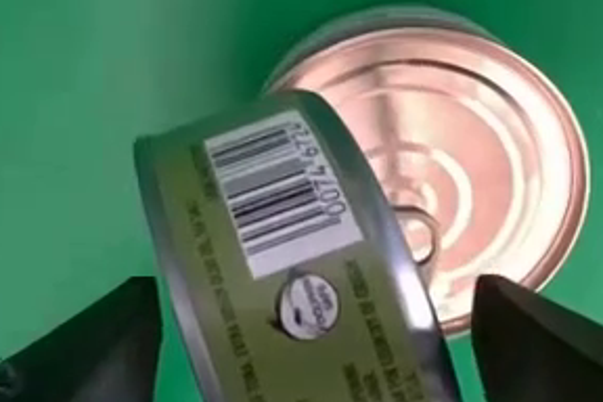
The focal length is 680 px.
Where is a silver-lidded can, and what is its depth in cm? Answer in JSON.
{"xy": [292, 273], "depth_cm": 9.5}
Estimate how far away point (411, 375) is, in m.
0.094
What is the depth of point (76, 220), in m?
0.228
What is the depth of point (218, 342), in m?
0.094
